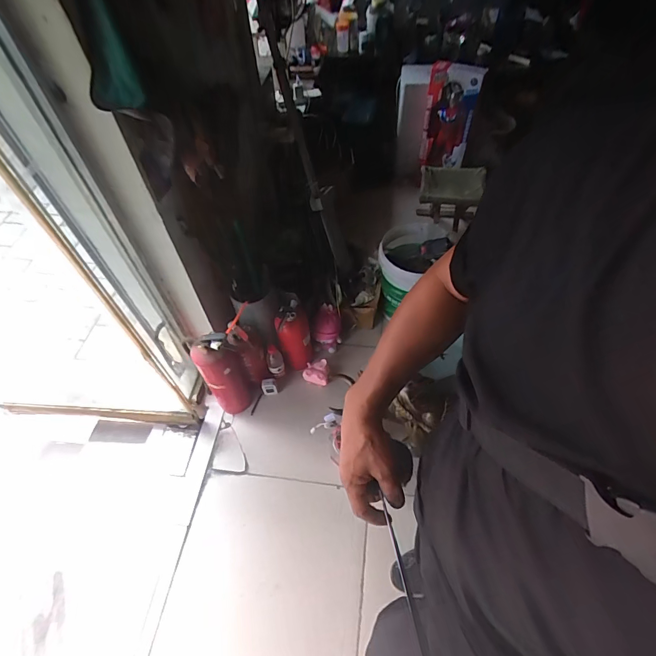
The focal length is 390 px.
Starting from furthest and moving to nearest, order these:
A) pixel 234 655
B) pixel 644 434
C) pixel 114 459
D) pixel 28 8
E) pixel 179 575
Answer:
pixel 114 459 > pixel 179 575 > pixel 234 655 > pixel 28 8 > pixel 644 434

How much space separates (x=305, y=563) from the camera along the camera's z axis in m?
1.25

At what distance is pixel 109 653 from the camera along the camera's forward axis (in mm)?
1122

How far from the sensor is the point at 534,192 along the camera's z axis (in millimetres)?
253

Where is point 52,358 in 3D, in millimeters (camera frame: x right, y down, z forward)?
(-1482, 164, 2110)

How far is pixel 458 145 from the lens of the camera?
203.4cm

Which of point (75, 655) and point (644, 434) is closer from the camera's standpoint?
point (644, 434)

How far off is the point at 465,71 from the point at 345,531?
2064mm

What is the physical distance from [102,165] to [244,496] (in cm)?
107.7

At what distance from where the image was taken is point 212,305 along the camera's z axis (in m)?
1.30

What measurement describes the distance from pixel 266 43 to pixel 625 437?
1848 millimetres

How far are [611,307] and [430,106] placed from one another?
2077 mm

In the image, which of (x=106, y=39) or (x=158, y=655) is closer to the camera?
(x=106, y=39)

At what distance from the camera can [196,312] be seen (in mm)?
1291

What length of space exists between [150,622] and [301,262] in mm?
1234

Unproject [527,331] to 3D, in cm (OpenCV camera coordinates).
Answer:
(12.6, 0.2, 24.7)

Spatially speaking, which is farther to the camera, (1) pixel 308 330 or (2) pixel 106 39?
(1) pixel 308 330

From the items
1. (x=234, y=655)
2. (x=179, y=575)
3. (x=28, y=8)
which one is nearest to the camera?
(x=28, y=8)

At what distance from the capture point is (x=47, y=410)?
4.825ft

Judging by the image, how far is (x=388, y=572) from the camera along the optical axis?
1232mm

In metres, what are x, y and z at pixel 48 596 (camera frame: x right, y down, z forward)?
(-0.869, 0.835, 1.216)

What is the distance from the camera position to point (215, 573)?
1218 millimetres

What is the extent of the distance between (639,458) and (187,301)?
4.040ft
